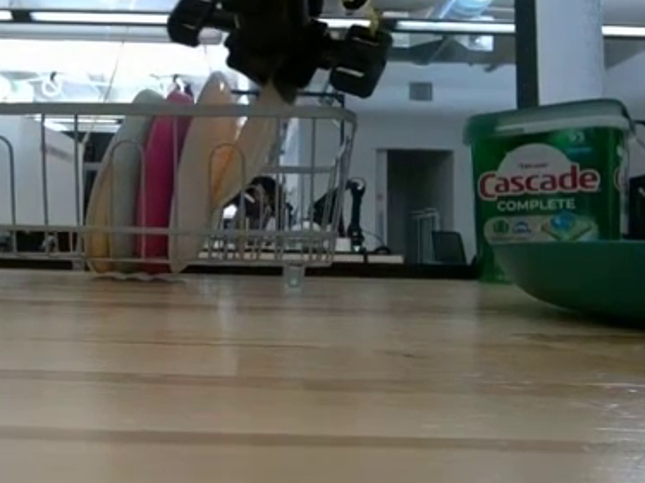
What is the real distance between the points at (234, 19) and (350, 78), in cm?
11.2
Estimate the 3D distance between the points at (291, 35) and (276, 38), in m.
0.012
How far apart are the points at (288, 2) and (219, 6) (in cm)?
9.5
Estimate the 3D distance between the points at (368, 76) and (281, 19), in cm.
7.6
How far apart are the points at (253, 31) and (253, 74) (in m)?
0.061
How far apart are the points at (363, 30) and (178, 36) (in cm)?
15.4
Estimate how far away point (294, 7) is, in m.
0.401
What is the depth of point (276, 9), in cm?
38.9
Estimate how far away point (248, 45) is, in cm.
43.8
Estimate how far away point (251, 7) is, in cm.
39.5
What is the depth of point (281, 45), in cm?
42.7
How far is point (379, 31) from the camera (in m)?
0.422
